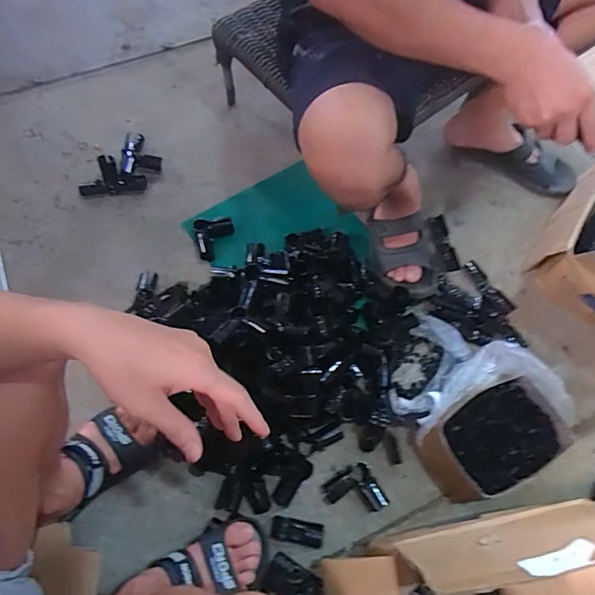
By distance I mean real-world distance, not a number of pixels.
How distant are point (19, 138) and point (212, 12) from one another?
1.795 feet

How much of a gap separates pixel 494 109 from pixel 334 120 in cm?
59.2

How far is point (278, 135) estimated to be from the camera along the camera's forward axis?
3.542ft

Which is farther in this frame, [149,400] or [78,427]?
[78,427]

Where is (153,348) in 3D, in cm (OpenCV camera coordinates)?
(-11.3, 4.0, 38.0)

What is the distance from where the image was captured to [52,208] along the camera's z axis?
37.87 inches

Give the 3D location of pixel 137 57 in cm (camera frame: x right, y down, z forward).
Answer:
(-37.3, -55.9, 112.8)

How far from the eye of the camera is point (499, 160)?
106.9 centimetres

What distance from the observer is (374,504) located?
79.0 cm

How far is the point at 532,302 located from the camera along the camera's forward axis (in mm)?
979

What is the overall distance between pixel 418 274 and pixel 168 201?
0.53 metres

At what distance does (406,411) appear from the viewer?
82.9 cm

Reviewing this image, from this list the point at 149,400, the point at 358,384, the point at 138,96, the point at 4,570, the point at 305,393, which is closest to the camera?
the point at 149,400

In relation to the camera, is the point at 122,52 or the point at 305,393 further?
the point at 122,52

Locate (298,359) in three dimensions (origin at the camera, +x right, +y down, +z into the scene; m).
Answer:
(0.002, 0.097, 0.760)

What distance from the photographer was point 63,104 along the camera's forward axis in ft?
3.44

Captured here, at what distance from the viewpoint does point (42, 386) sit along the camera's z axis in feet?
1.43

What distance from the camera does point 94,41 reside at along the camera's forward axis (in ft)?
3.71

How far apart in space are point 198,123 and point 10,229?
0.44 metres

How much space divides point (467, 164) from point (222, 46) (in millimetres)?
582

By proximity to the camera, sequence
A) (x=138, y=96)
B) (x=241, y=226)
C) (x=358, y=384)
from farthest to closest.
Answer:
1. (x=138, y=96)
2. (x=241, y=226)
3. (x=358, y=384)

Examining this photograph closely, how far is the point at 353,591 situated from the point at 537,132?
0.67 metres
